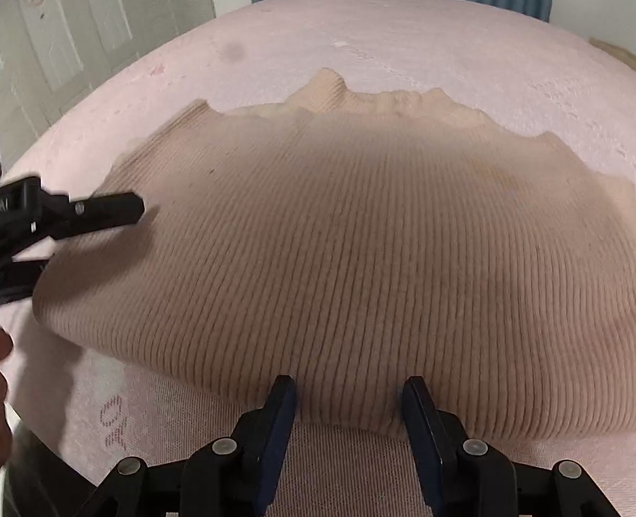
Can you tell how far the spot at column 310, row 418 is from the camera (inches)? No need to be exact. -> around 4 inches
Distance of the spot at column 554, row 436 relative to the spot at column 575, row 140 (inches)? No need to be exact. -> around 11 inches
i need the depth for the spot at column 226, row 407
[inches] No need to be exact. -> around 5 inches
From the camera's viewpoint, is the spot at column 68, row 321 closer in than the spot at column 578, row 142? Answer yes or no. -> yes
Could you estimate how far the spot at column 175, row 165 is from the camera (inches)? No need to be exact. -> around 8 inches
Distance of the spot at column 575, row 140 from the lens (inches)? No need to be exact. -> around 9 inches
